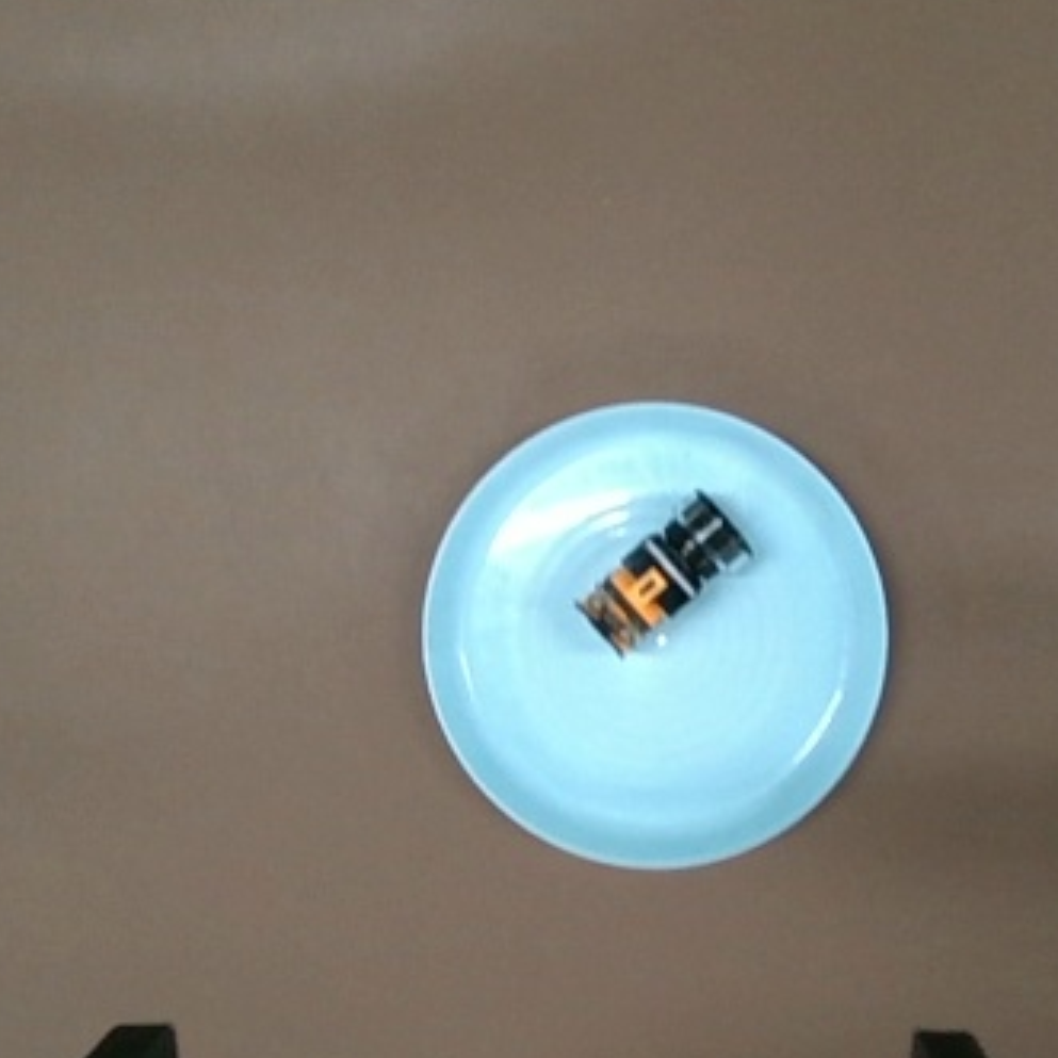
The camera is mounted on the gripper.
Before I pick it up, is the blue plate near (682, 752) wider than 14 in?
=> no
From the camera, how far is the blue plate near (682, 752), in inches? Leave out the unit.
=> 20.2
